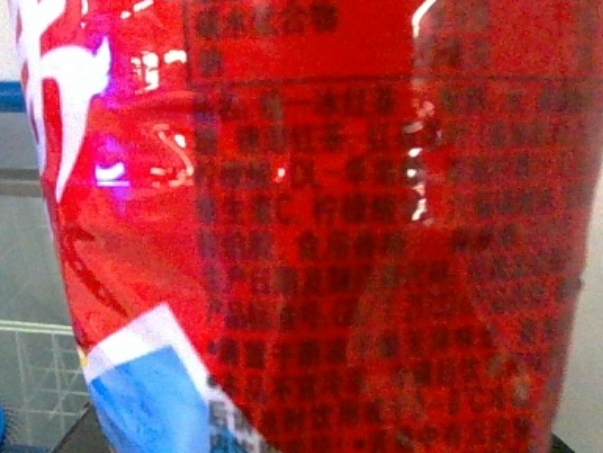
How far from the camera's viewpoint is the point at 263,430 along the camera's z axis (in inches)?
2.33

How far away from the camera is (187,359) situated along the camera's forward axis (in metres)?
0.059

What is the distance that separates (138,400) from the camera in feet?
0.201

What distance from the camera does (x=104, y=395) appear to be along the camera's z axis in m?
0.064

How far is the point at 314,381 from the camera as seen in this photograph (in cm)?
6.0
